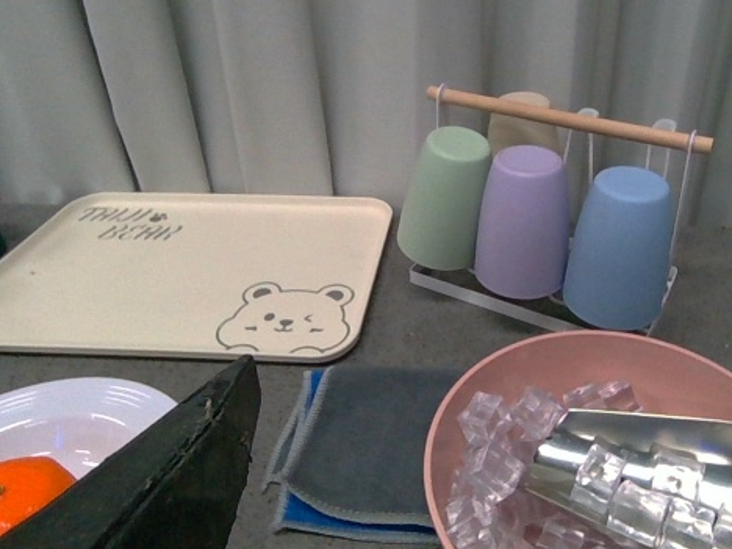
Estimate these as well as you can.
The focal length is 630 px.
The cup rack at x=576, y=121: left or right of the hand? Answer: Confirmed: right.
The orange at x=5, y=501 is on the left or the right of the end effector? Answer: It's left for the orange at x=5, y=501.
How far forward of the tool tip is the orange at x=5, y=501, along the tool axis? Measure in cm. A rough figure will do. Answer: Approx. 14 centimetres.
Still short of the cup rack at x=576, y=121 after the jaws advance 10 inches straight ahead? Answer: yes
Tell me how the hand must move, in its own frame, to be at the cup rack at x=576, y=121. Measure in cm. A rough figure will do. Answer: Shift 9 centimetres to the right, 11 centimetres down and 41 centimetres forward.
